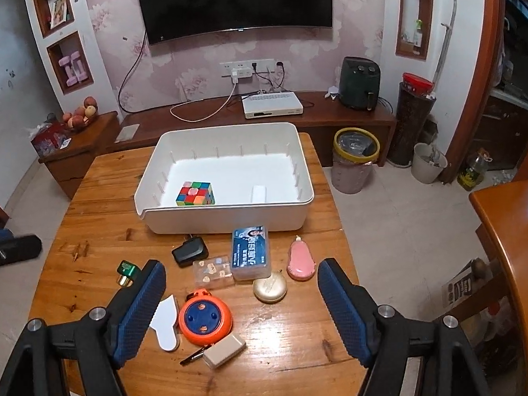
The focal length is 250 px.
Taking the long white bin at pixel (235, 158) as the reference, is the pink case at pixel (301, 267) closer or farther from the camera's point of view?
Answer: Closer
Is a gripper opening of 0.9 inches wide enough to fit around the pink case at pixel (301, 267)?
Answer: No
Would you say the gold oval compact is wider than 4 inches?
Answer: No
If a person carried the long white bin at pixel (235, 158) to the gold oval compact, would they be moving it farther from the camera or closer to the camera?
Answer: Closer
Is the gold oval compact located up or down from the long white bin at pixel (235, 158), as seen in the picture?
Answer: Down
To be placed on the long white bin at pixel (235, 158), does the pink case at pixel (301, 267) have to go down or up in the frame?
Answer: Up
